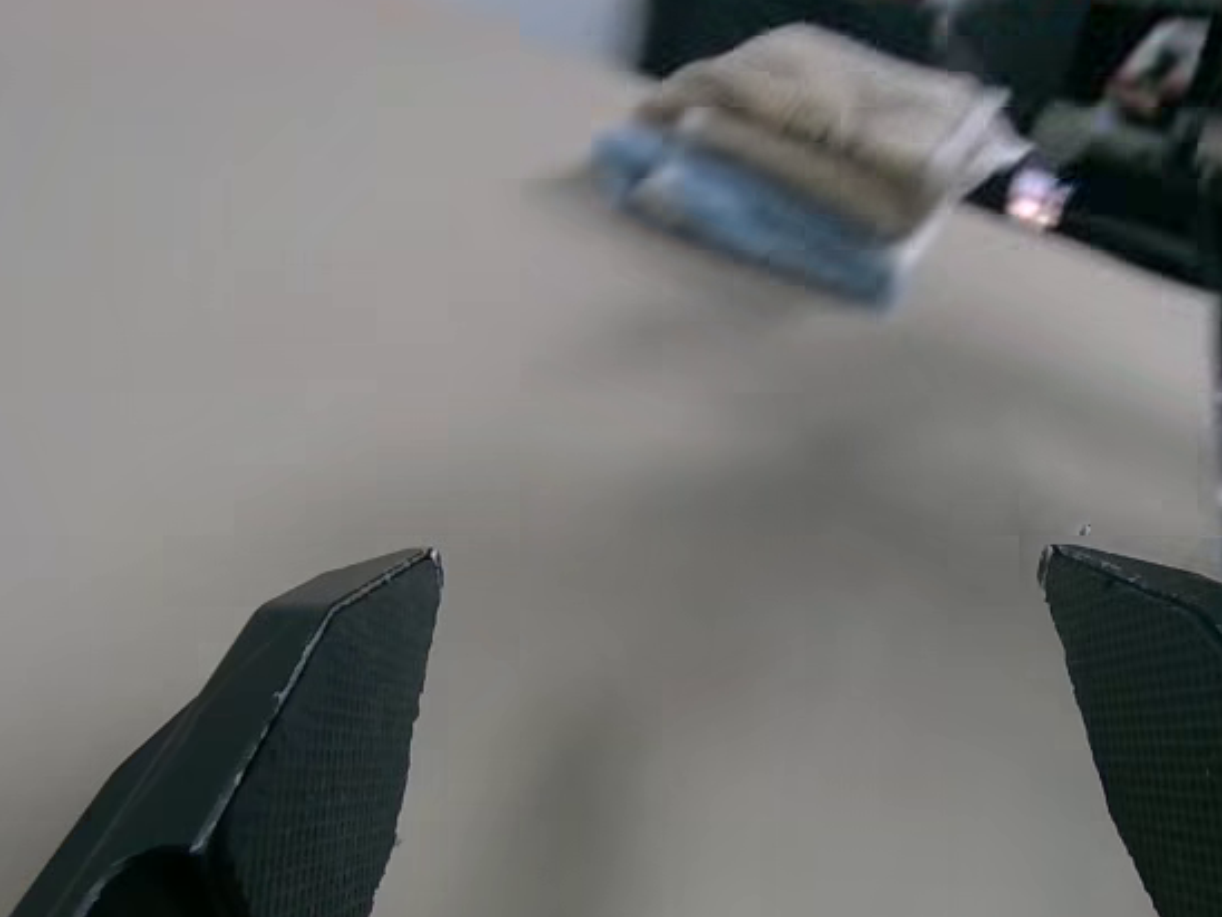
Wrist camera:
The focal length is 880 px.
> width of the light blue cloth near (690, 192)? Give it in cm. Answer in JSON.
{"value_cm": 3.8}
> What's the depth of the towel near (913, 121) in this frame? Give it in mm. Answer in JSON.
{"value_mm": 403}
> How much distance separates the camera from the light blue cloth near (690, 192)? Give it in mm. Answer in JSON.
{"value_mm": 415}
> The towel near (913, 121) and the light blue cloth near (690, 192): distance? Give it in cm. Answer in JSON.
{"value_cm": 10.7}
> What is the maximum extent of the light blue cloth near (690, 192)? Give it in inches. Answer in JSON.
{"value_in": 6.4}
